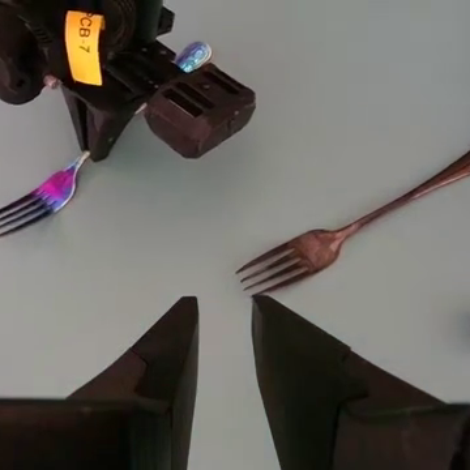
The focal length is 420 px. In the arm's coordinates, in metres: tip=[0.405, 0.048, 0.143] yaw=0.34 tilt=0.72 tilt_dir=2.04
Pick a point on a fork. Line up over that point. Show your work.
Fork: at (303, 255)
Going straight down, the gripper lands at: (232, 361)
Gap right in the picture ≈ 0.046 m
Gap up in the picture ≈ 0.061 m
Picture right, in the arm's axes = (cos(yaw), sin(yaw)) = (cos(0.34), sin(0.34)) = (0.943, 0.333)
Picture up, in the arm's axes = (-sin(yaw), cos(yaw)) = (-0.333, 0.943)
Move = gap right * picture right + gap up * picture up = 0.046 * (0.943, 0.333) + 0.061 * (-0.333, 0.943) = (0.023, 0.073) m
Goal = tip + move = (0.405, 0.048) + (0.023, 0.073) = (0.428, 0.121) m
Distance to move = sqrt(0.023^2 + 0.073^2) = 0.077 m
Already lined up (within 0.02 m)? 0.077 >= 0.02, so no
